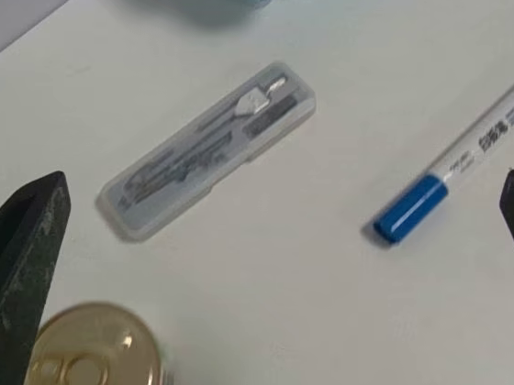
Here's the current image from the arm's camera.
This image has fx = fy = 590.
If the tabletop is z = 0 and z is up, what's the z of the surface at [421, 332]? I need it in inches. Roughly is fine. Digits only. 0
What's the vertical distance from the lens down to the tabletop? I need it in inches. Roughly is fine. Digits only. 12
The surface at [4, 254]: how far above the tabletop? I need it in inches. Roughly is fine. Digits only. 8
